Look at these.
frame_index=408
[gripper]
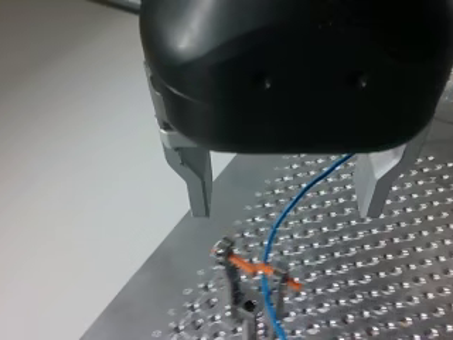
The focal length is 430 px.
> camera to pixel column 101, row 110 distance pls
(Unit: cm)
Approximately 55.3 cm.
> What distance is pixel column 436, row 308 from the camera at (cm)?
Approximately 33.2 cm.
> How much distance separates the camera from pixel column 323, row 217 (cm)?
Approximately 39.5 cm.
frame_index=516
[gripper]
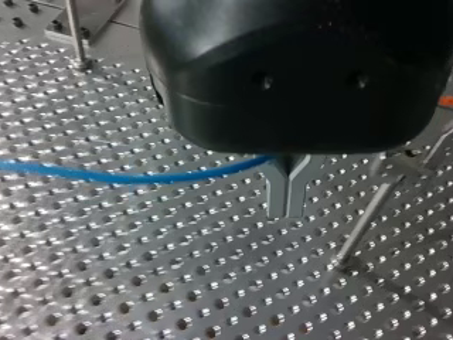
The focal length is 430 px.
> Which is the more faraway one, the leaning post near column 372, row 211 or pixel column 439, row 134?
Pixel column 439, row 134.
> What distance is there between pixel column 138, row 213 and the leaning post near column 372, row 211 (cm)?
Approximately 17.7 cm.
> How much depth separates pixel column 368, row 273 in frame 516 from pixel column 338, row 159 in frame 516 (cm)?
Approximately 7.6 cm.
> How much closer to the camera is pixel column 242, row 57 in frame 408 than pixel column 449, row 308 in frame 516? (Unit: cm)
23.2 cm.
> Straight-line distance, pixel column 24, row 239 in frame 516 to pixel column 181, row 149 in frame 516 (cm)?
Approximately 14.2 cm.
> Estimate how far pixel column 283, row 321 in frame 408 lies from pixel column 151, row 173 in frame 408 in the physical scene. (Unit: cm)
Approximately 21.8 cm.
